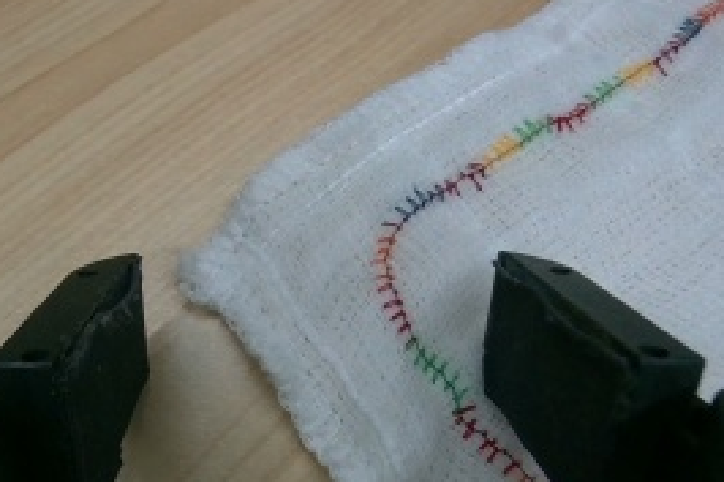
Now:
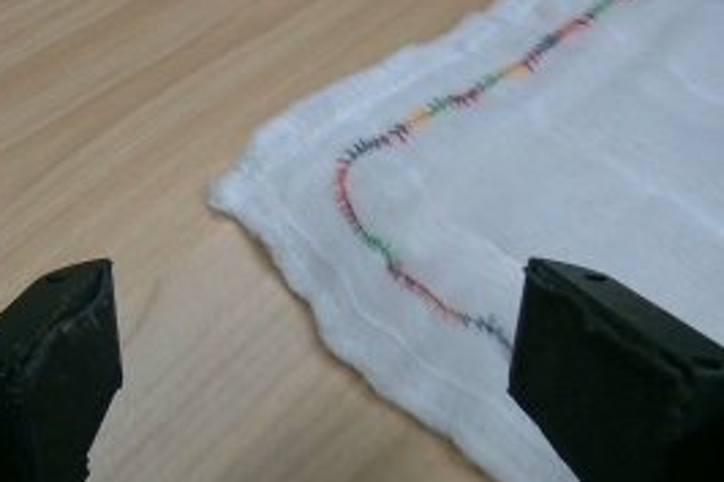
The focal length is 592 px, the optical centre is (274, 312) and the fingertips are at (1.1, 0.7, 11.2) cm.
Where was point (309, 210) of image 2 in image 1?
[336, 308]
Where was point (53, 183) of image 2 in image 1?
out of view
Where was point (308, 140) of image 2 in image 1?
[336, 187]
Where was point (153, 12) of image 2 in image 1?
out of view
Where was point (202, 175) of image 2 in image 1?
[159, 238]
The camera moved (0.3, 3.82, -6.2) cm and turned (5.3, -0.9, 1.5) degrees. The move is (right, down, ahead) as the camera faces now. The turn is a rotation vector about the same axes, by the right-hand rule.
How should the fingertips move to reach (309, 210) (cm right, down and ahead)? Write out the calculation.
In image 1: (336, 308)
Lens distortion: small
With the camera's turn undone = (336, 308) rotated by (-5.3, 0.9, -1.5) degrees = (346, 361)
Parallax in y = 361 - 210 = 151 px
Pixels from centre = 361 - 312 = 49 px
Depth = (focal length * move down - pixels from centre * move ahead) / parallax = (592 * 3.82 - 49 * (-6.2)) / 151 = (2261.44 - (-303.8)) / 151 = 2565.24 / 151 = 17.0 cm
Right of the camera = (x - centre x) * depth / focal length = (309 - 274) * 17.0 / 592 = 1.0 cm
Down from the camera = (y - centre y) * depth / focal length = (210 - 312) * 17.0 / 592 = -2.9 cm
From the fingertips = (right, down, depth) - fingertips = (1.0, -2.9, 17.0) - (1.1, 0.7, 11.2) = (-0.1, -3.6, 5.8) cm
Would the fingertips close on that exact spot? no
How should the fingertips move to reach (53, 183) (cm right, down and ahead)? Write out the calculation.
In image 1: out of view, so can't triangulate
Depth ~ 17.4 cm
Right of the camera = (x - centre x) * depth / focal length = (53 - 274) * 17.4 / 592 = -6.5 cm
Down from the camera = (y - centre y) * depth / focal length = (183 - 312) * 17.4 / 592 = -3.8 cm
From the fingertips = (right, down, depth) - fingertips = (-6.5, -3.8, 17.4) - (1.1, 0.7, 11.2) = (-7.6, -4.5, 6.2) cm
Would the fingertips close on that exact spot? no
